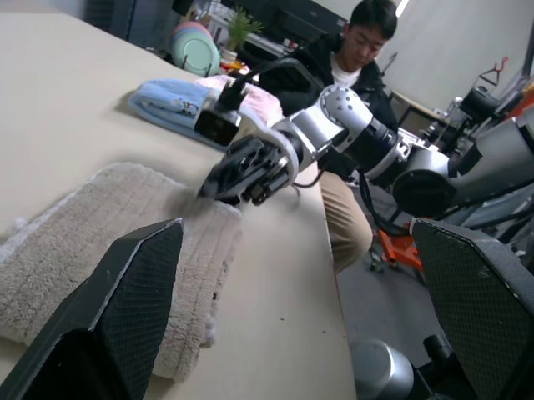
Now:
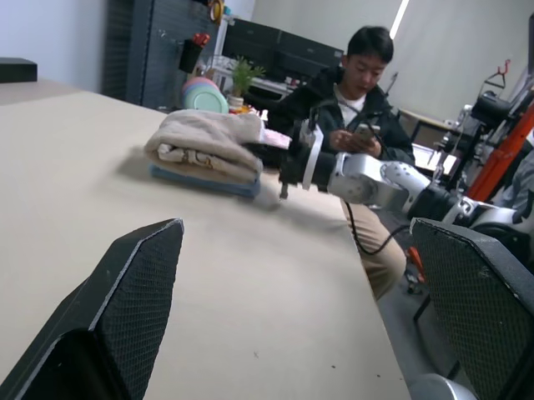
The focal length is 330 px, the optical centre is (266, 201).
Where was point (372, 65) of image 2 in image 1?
[372, 39]
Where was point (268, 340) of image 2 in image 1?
[223, 289]
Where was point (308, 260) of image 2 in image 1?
[275, 220]
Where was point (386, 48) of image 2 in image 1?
[389, 24]
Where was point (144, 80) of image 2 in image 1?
[133, 14]
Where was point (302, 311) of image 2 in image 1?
[261, 266]
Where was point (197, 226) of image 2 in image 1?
[168, 171]
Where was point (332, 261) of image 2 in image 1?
[299, 224]
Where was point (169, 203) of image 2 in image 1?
[142, 145]
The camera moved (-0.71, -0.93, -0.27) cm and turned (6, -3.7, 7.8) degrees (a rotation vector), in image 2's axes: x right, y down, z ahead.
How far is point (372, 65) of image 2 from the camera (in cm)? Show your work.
In image 1: (372, 39)
Lens distortion: small
With the camera's turn undone = (372, 39) rotated by (-6, 3.7, -7.8) degrees = (370, 63)
Disparity in x = 370 - 372 = -2 px, too small to triangulate
Depth by eye ≈ 109.4 cm
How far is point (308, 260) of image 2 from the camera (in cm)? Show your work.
In image 1: (275, 220)
Lens distortion: small
With the camera's turn undone = (275, 220) rotated by (-6, 3.7, -7.8) degrees = (301, 252)
Disparity in y = 252 - 260 = -8 px, too small to triangulate
Depth by eye ≈ 36.9 cm
